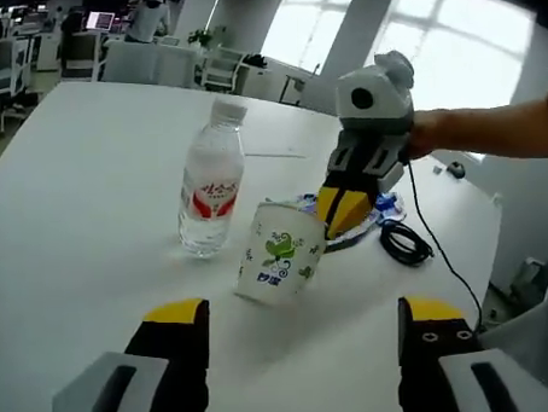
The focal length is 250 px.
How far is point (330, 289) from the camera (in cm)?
30.4
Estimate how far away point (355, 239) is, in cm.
42.6
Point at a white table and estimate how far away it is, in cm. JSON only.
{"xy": [92, 206], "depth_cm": 24.8}
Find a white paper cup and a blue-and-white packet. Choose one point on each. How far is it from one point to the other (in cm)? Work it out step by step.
White paper cup: at (277, 254), depth ≈ 18.9 cm
Blue-and-white packet: at (388, 206), depth ≈ 56.7 cm
Gap across the image ≈ 21.6 cm
Depth gap = 56.7 - 18.9 = 37.8 cm
Straight-line distance = √(gap across the image² + depth gap²) = √(21.6² + 37.8²) = 43.5 cm
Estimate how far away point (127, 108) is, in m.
0.549
